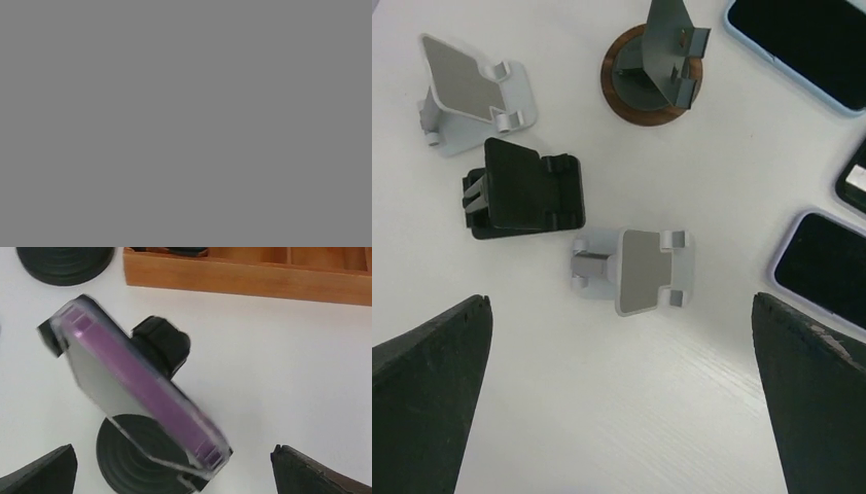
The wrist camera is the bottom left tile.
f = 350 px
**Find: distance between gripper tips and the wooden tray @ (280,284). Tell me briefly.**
approx 30.0 centimeters

